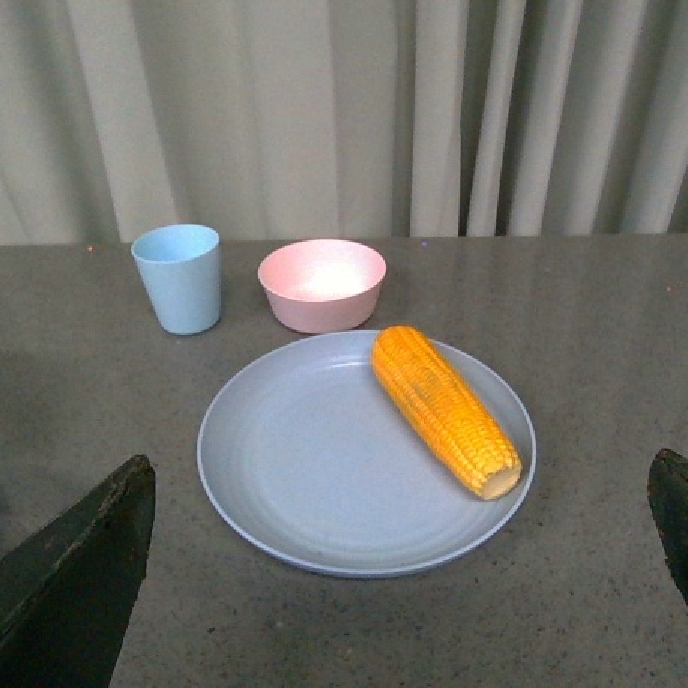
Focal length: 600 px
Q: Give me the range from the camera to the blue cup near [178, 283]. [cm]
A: Somewhere near 51.6 cm.
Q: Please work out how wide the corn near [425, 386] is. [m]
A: Approximately 0.047 m.
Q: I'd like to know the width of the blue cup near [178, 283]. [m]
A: I'd say 0.066 m.
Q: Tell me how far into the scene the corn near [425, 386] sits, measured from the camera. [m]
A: 0.412 m.
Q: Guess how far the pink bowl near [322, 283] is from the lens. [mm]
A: It's roughly 611 mm from the lens.
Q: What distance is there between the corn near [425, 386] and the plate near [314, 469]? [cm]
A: Best guess: 9.5 cm.
